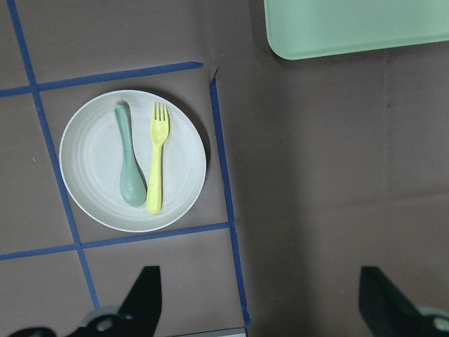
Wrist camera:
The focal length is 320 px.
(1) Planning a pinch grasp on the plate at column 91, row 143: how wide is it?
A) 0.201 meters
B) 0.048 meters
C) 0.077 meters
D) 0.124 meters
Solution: A)
